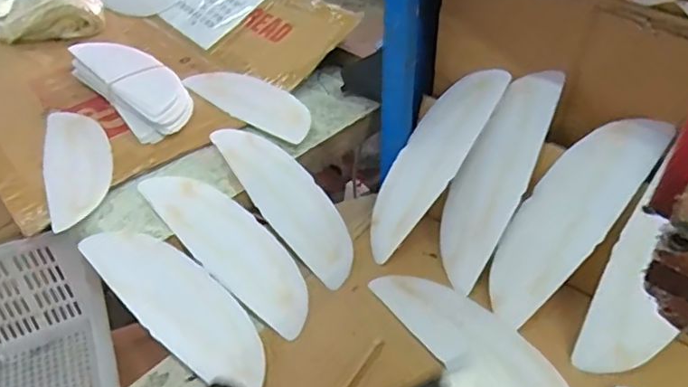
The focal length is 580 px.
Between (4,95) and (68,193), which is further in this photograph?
(4,95)

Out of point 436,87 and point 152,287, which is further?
point 436,87

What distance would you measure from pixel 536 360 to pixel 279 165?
31.7 cm

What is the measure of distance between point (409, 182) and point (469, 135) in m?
0.076

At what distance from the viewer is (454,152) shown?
22.00 inches

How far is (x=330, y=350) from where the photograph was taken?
522 mm

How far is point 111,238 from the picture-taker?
56.1 centimetres

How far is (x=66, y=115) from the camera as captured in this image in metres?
0.728

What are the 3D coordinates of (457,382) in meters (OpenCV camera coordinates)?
(0.068, 0.113, 0.350)

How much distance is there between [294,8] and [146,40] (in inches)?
9.55

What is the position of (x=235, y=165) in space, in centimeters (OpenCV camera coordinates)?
(-11.8, -3.1, 62.9)

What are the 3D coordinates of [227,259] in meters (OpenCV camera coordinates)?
(-0.116, 0.066, 0.572)

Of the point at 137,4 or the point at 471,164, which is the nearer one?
the point at 471,164

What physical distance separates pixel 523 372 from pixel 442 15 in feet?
1.076

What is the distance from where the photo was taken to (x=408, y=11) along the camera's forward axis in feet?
1.744

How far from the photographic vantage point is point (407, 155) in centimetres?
60.2

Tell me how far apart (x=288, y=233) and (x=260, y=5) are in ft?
1.323

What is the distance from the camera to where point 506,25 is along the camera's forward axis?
537 millimetres

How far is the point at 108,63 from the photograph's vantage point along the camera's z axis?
0.760 m

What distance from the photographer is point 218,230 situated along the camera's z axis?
1.906 ft

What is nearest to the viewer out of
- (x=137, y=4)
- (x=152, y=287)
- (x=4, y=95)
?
(x=152, y=287)

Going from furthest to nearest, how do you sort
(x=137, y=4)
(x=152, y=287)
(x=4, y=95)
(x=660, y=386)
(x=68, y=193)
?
(x=137, y=4) > (x=4, y=95) > (x=68, y=193) > (x=152, y=287) > (x=660, y=386)

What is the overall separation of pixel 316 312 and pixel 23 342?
2.046ft
